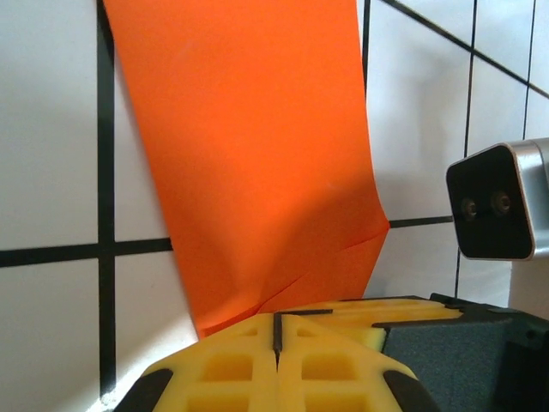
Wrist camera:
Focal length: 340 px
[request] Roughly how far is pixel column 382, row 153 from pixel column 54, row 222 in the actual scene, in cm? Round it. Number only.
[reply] 13
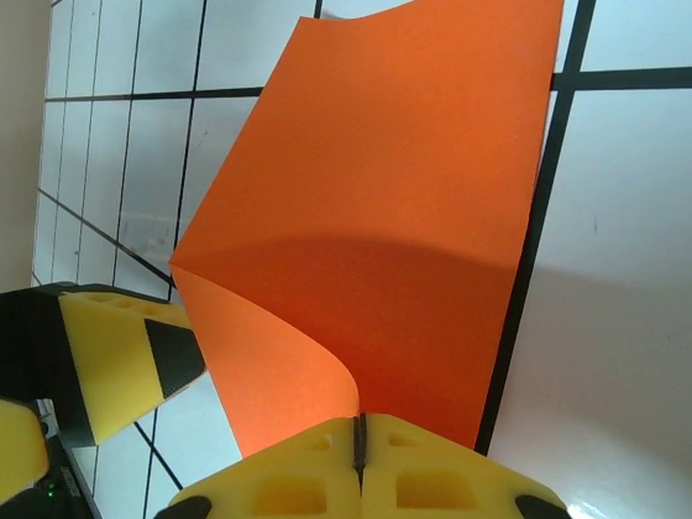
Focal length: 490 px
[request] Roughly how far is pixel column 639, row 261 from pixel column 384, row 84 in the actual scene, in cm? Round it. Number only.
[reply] 9
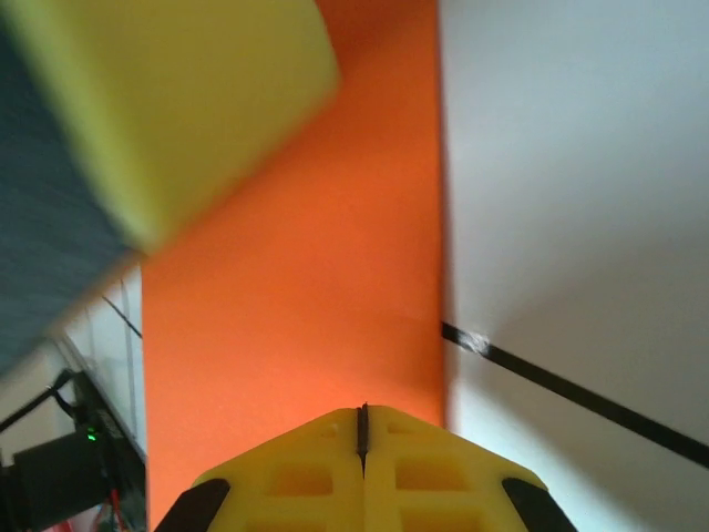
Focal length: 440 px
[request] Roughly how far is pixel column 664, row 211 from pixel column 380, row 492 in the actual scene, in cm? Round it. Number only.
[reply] 6
